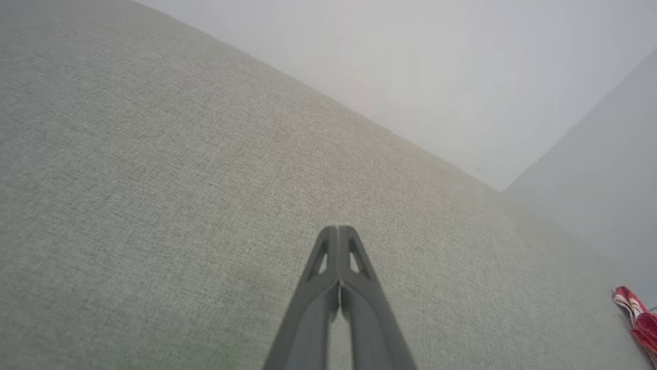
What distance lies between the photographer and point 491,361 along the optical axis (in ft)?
0.718

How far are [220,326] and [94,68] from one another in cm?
25.2

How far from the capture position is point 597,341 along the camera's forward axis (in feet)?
0.975

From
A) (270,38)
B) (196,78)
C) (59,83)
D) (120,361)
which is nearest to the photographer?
(120,361)

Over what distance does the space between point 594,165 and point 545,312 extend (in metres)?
0.571

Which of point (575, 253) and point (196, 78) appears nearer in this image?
point (196, 78)

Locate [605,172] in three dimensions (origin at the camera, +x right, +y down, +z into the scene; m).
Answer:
(0.657, -0.030, 0.646)

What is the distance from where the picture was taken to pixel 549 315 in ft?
0.938

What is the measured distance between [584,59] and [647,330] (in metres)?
0.484

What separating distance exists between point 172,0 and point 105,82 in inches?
16.95

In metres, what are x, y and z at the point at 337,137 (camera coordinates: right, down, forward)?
(0.011, -0.057, 0.345)

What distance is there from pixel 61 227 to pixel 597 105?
84.7 centimetres

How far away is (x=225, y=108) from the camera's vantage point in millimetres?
291

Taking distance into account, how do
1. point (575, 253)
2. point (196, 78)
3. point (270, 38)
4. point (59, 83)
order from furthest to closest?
1. point (270, 38)
2. point (575, 253)
3. point (196, 78)
4. point (59, 83)

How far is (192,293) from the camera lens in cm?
16.6

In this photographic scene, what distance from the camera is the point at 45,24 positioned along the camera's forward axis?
0.923 feet

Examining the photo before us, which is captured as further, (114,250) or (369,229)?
(369,229)

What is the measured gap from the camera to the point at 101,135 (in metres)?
0.209

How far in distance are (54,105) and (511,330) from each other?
1.327ft

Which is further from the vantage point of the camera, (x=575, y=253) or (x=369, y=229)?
(x=575, y=253)

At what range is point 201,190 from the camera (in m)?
0.211

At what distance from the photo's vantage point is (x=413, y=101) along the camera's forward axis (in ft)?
2.111

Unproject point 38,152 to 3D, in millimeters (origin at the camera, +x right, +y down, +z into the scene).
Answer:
(-180, -20, 182)
